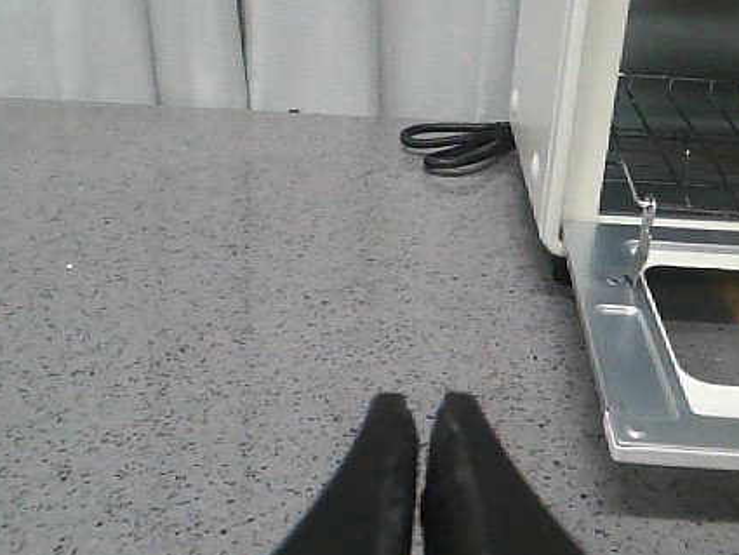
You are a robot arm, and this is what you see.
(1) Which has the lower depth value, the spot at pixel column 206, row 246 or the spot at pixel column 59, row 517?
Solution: The spot at pixel column 59, row 517
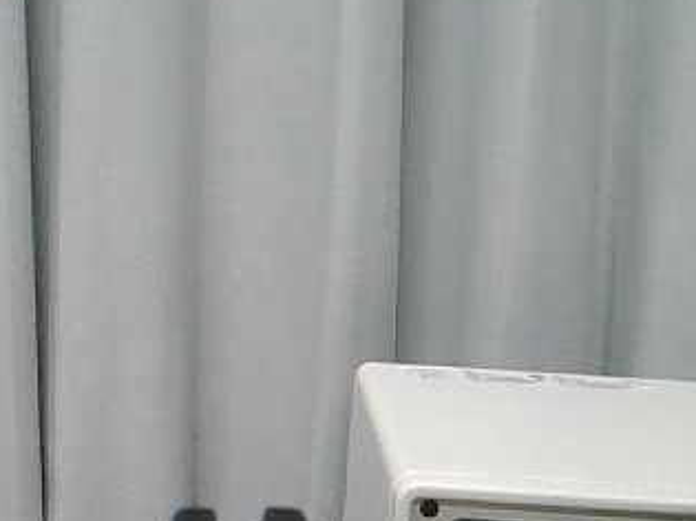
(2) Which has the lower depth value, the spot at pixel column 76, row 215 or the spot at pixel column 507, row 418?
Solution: The spot at pixel column 507, row 418
